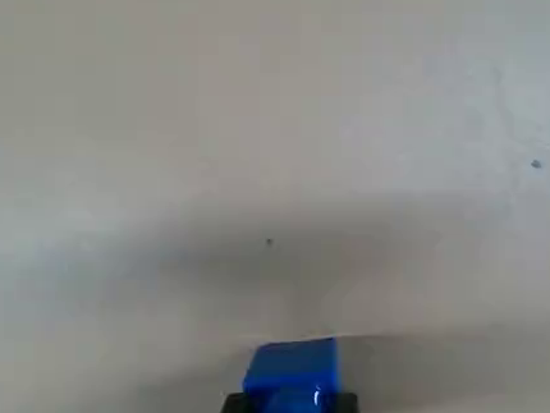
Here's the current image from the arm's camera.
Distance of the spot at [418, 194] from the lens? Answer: It's 18.4 cm away.
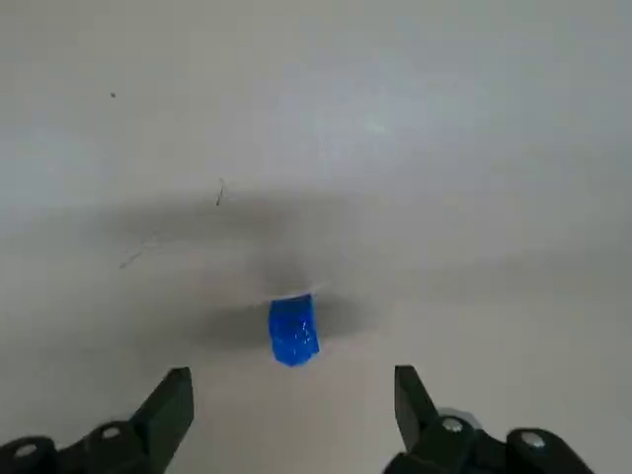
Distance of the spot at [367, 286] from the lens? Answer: It's 29.0 cm away.
